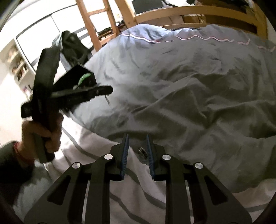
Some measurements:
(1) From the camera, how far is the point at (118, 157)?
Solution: ~7.9cm.
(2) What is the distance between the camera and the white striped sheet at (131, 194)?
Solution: ~11.9cm.
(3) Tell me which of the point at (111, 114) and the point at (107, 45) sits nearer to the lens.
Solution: The point at (111, 114).
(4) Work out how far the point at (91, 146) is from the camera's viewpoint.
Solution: ~19.9cm.
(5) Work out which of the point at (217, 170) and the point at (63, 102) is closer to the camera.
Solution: The point at (217, 170).
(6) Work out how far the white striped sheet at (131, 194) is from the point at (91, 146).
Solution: ~12.8cm.
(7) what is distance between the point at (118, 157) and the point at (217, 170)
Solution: ~12.1cm.
